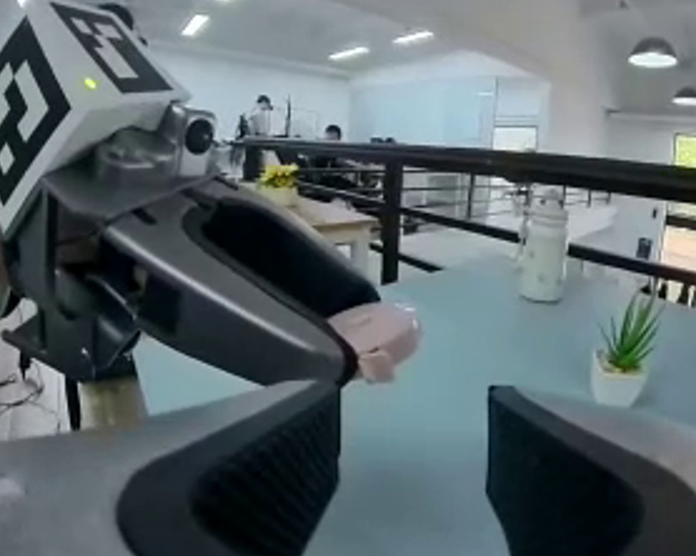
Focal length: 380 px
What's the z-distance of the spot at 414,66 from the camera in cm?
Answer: roughly 540.7 centimetres
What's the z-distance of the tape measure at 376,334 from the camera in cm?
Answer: roughly 15.3 centimetres
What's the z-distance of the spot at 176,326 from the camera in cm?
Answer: roughly 14.0 centimetres
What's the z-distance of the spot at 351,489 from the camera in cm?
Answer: roughly 29.1 centimetres
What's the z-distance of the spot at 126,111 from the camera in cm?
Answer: roughly 13.2 centimetres
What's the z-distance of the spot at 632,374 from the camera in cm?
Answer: roughly 32.8 centimetres
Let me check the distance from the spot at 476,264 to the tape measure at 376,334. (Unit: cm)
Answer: roughly 73.1 centimetres
